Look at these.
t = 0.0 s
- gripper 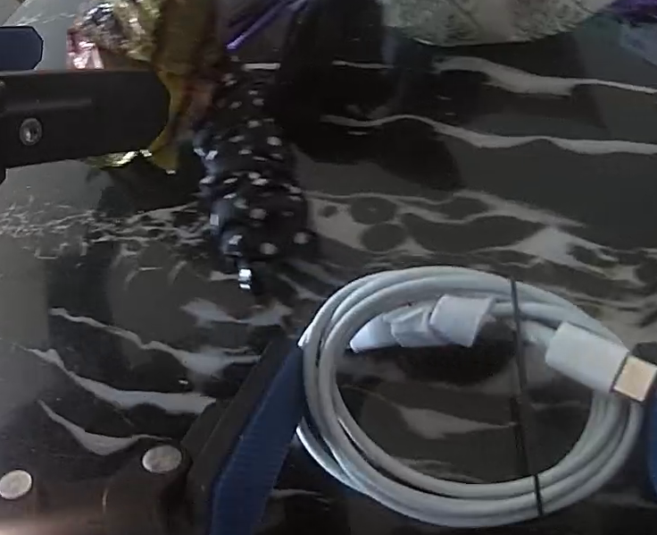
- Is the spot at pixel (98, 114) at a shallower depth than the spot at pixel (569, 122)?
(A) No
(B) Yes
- B
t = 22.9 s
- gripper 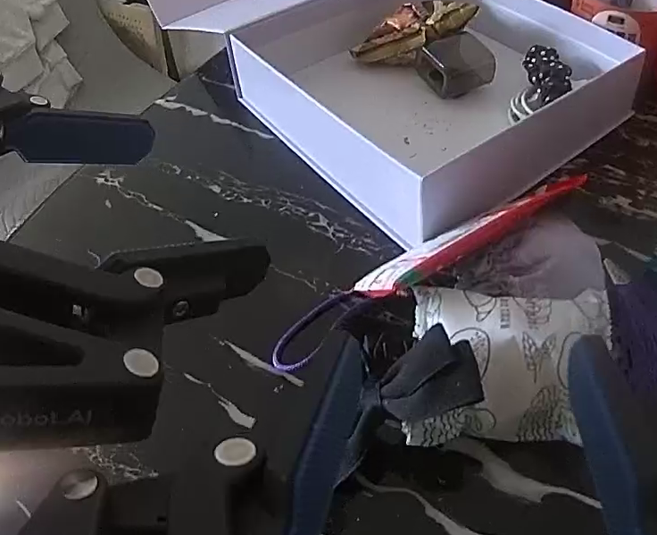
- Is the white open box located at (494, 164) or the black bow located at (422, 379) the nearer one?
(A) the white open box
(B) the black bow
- B
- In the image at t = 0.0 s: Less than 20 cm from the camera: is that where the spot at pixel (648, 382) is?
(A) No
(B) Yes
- B
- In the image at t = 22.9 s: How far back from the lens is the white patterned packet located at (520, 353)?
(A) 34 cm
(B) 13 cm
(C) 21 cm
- C
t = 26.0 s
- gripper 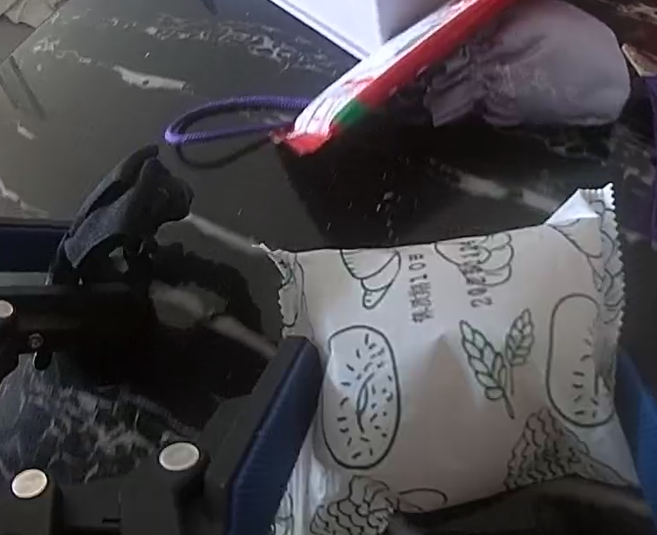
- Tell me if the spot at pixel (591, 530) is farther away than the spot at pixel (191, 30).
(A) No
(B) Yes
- A
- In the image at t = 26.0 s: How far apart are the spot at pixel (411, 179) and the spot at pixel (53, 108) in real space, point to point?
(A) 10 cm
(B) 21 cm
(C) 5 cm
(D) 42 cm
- B
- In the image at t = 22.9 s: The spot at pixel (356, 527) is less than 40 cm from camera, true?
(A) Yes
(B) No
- A
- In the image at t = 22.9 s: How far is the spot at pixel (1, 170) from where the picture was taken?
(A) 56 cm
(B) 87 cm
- B
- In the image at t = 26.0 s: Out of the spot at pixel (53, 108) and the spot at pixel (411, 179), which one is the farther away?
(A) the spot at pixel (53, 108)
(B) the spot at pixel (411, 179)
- A
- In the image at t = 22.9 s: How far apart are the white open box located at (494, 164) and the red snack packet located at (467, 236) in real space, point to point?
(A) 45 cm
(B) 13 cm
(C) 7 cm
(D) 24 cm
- C
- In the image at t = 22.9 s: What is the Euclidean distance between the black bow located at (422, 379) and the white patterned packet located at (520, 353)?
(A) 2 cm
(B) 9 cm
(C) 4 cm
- C
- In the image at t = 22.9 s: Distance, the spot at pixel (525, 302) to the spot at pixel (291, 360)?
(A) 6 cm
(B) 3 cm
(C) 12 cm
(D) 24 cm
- C
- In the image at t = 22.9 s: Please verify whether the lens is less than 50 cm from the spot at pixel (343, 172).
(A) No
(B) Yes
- B
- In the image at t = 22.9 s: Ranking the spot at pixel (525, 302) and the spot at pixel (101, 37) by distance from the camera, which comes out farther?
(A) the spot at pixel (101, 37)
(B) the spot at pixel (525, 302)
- A
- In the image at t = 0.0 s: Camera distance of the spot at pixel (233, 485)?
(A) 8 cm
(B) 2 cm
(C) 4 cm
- A
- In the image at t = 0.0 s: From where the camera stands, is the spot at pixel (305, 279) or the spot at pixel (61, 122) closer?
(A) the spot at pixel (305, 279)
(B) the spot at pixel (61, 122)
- B
